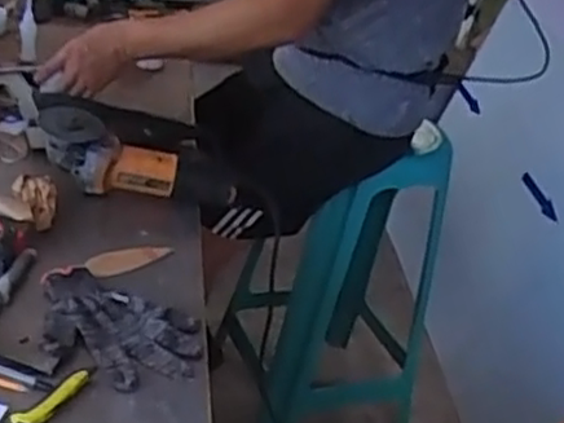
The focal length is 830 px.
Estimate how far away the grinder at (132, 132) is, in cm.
113.5
